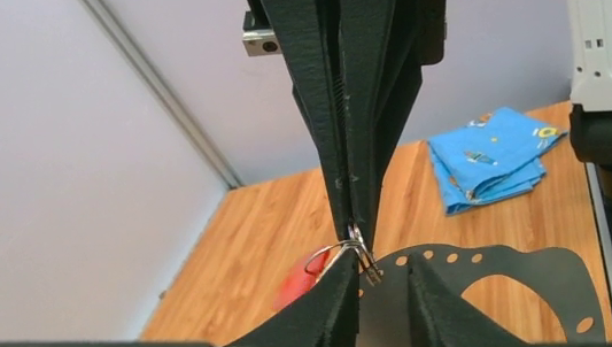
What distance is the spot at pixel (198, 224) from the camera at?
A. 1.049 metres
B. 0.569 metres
A
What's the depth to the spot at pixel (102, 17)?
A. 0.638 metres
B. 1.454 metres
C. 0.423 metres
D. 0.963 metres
D
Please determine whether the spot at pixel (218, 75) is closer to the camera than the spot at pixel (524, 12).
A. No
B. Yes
A
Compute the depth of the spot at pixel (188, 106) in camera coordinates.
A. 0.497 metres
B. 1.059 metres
B
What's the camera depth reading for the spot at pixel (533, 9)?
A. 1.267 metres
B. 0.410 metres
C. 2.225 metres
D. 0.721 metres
D
